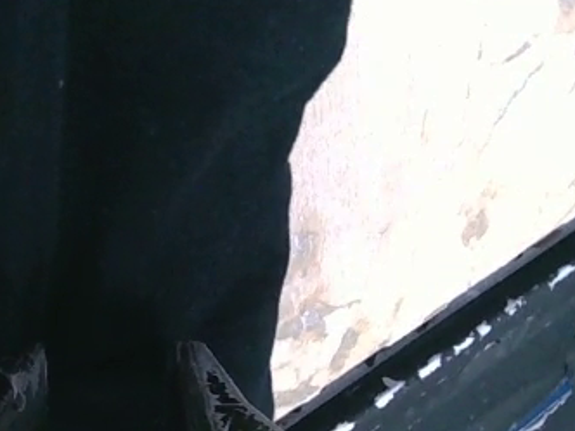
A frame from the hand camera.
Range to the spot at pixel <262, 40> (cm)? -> Maybe 14.1 centimetres.
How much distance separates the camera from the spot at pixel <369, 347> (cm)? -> Roughly 22.7 centimetres from the viewpoint.
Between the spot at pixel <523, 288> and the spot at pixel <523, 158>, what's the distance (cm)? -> Roughly 5.3 centimetres in a straight line.
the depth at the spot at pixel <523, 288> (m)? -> About 0.273 metres from the camera.
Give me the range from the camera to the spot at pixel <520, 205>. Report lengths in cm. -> About 25.4 centimetres from the camera.
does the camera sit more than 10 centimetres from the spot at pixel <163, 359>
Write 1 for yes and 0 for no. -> 1
